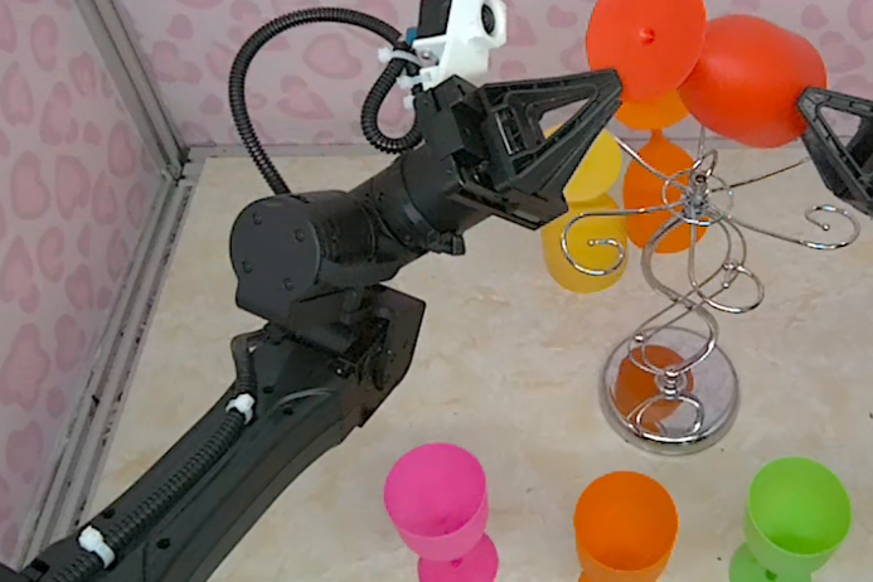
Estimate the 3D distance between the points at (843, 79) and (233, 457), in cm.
92.4
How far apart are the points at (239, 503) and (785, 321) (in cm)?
65.5
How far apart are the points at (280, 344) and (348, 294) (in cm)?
5.8
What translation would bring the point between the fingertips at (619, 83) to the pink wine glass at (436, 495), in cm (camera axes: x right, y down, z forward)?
-14.0, 30.5, 27.2
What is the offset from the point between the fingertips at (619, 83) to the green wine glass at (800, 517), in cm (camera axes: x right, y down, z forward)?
16.9, 32.7, 28.6
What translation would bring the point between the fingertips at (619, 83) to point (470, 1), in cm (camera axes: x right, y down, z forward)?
-8.7, -5.5, 4.1
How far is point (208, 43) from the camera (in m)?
1.14
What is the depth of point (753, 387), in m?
1.01
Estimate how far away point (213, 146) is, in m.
1.26
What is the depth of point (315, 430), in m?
0.53
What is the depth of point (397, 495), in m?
0.78
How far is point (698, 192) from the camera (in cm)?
74.2
